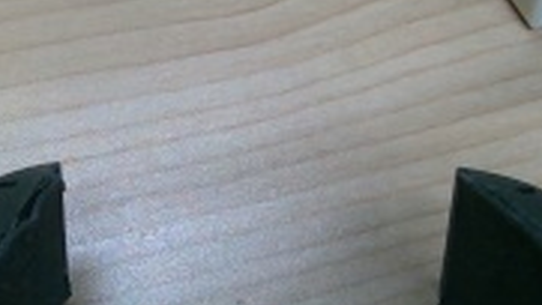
Seen from the camera, point 124,118 lies at a depth of 123 millimetres.
Of point 85,124 and point 459,4, the one in front from the camera's view is point 85,124.
The straight-line distance between point 498,73 and point 232,73 is 55 millimetres.
